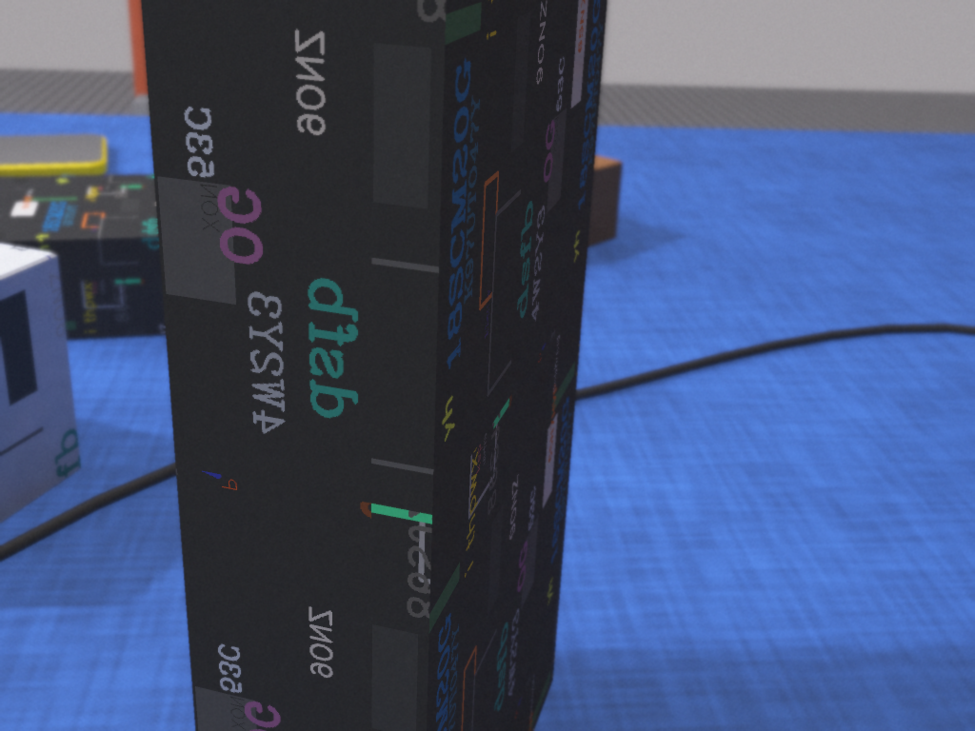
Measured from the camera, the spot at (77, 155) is twenty-five inches away.
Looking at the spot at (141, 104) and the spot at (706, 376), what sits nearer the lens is the spot at (706, 376).
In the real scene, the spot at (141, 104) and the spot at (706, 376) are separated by fifty-four inches, point to point.
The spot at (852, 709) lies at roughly ten inches from the camera.
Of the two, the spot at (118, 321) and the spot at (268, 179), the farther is the spot at (118, 321).
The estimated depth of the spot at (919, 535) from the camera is thirteen inches.
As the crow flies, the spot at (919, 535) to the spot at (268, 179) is ten inches.
